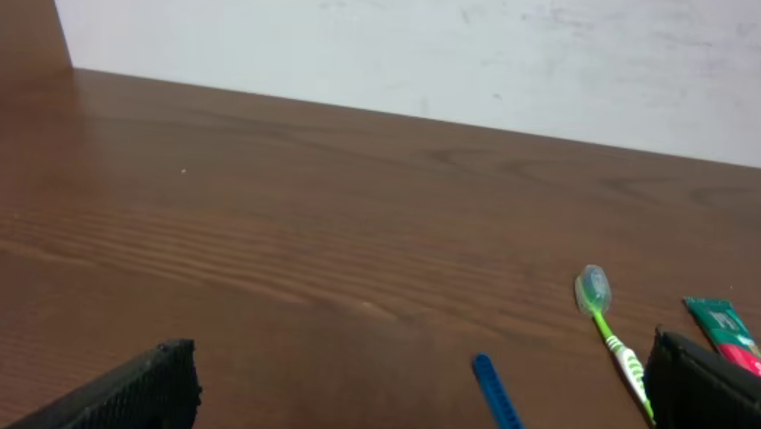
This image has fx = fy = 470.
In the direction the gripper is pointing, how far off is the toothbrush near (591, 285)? Looks like 20.8 centimetres.
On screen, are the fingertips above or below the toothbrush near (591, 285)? In the camera image, the fingertips are below the toothbrush near (591, 285).
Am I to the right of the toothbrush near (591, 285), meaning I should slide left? no
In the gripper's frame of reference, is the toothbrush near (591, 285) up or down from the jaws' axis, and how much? It's 13.9 centimetres down in the gripper's frame.
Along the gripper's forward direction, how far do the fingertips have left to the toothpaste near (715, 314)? 19.7 centimetres in the pointing direction.
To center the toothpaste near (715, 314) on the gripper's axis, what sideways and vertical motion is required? Shift 22.1 centimetres to the right and 15.8 centimetres down.
